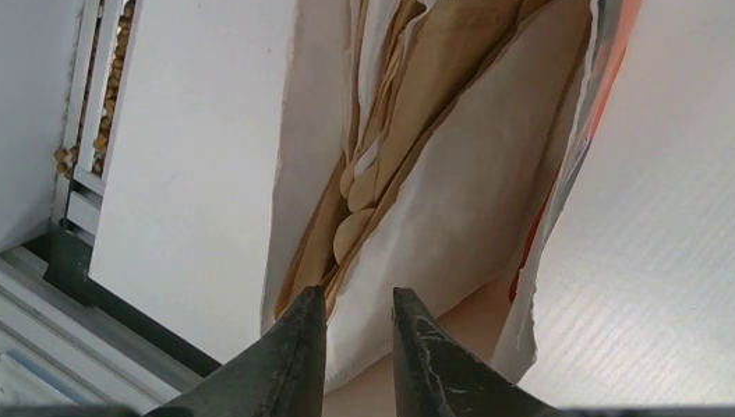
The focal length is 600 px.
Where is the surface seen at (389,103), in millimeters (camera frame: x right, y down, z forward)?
(5, -24, 138)

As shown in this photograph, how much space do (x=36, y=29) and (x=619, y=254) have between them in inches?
12.73

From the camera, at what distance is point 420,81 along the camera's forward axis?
0.463 feet

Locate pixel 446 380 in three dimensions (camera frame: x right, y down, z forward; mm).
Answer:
(12, 25, 86)

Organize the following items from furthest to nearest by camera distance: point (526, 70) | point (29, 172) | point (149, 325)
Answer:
point (29, 172), point (149, 325), point (526, 70)

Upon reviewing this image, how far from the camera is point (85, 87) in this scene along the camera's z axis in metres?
0.370

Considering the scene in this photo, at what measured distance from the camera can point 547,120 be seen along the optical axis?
208 millimetres

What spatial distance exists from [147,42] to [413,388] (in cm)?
25.5

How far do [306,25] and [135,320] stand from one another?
11.81 inches

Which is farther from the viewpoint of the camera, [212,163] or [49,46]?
[49,46]

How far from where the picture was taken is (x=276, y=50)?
0.265 metres

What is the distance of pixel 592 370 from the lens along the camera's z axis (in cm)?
25.9

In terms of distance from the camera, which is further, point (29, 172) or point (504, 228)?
point (29, 172)

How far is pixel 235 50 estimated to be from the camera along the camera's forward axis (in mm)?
272

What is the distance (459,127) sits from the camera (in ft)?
0.527

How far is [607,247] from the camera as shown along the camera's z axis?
239 mm

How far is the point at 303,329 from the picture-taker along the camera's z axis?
0.111 meters

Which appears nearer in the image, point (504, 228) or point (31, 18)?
point (504, 228)

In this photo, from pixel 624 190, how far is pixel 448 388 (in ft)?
0.570

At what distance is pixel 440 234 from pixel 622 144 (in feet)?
0.300

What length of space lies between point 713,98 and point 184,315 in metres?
0.277

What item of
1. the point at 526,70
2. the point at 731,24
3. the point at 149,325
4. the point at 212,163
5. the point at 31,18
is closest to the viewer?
the point at 526,70

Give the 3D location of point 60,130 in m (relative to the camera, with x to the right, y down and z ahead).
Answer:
(-0.201, -0.051, 0.391)
